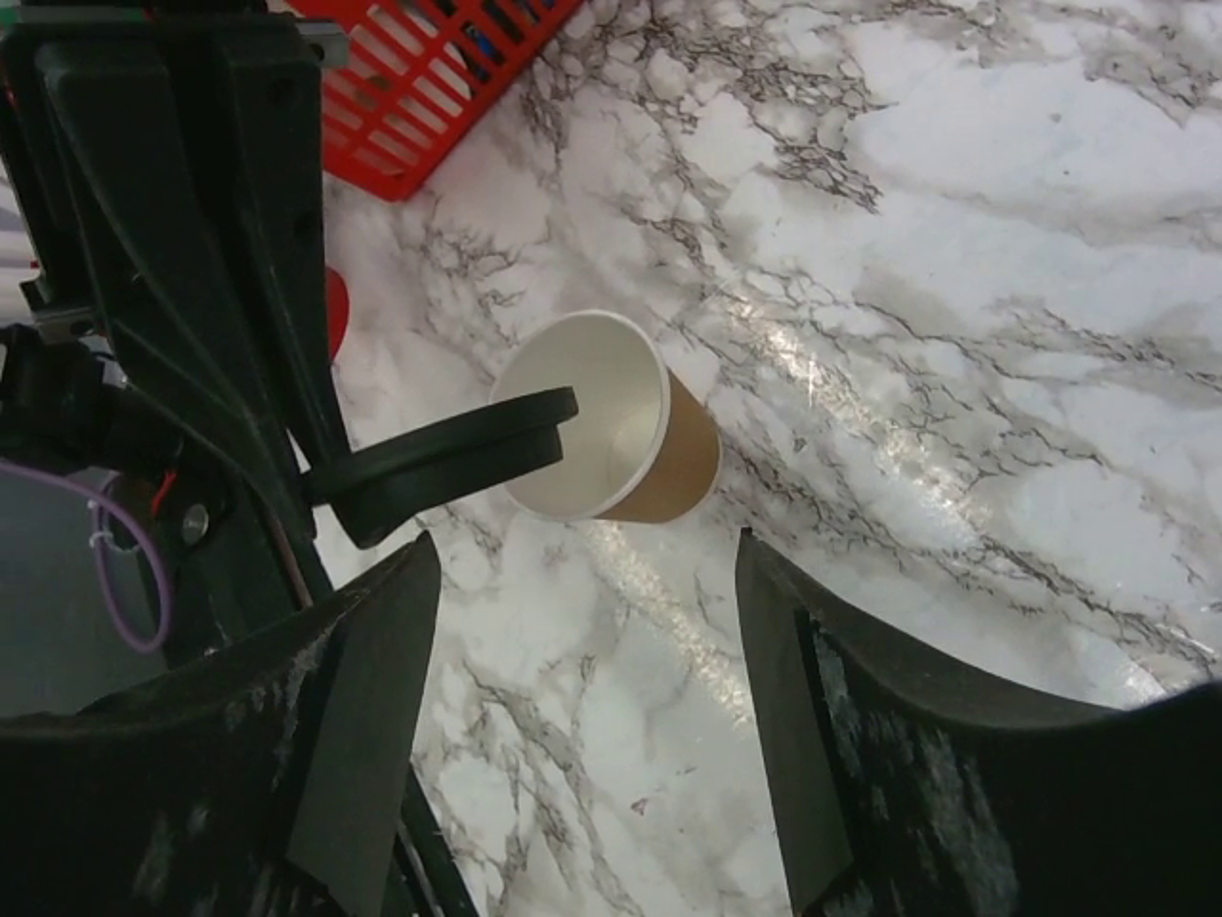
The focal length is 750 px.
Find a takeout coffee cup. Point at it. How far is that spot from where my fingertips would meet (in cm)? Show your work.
Where the fingertips would meet: pixel (585, 561), depth ≈ 14.9 cm
Takeout coffee cup: pixel (608, 363), depth ≈ 34.0 cm
Ahead = object depth − fingertip depth = 34.0 − 14.9 = 19.1 cm
Right of the fingertips ≈ 0.2 cm
Down from the fingertips ≈ -6.4 cm
Straight-line distance = √(ahead² + right² + down²) = √(19.1² + 0.2² + (-6.4)²) = 20.1 cm
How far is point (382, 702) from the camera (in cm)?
11.4
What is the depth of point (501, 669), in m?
0.40
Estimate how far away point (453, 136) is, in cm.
50.5
